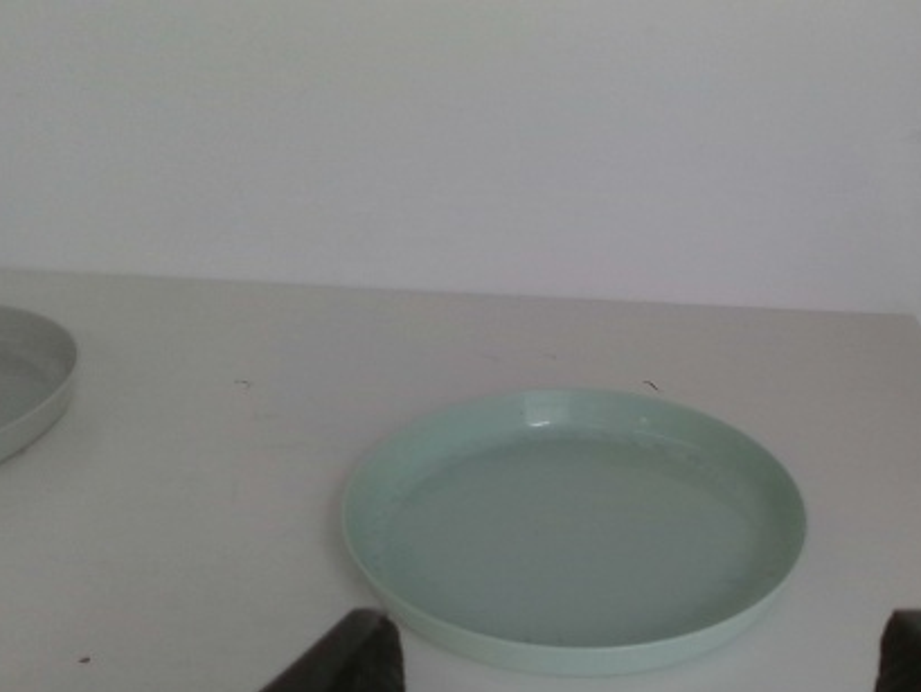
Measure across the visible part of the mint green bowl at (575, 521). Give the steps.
Real size ≈ 17.9 cm
Edges: (345, 533), (802, 533)
Size in the image = 802 - 345 = 457 px
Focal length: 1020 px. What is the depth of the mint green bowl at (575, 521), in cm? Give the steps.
Distance = focal length × real size / size in the image = 1020 × 17.9 / 457 = 40.0 cm
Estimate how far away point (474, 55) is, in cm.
58.2
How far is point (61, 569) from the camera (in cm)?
38.9
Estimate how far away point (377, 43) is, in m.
0.580
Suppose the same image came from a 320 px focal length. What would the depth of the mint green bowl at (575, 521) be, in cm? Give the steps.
Distance = focal length × real size / size in the image = 320 × 17.9 / 457 = 12.5 cm
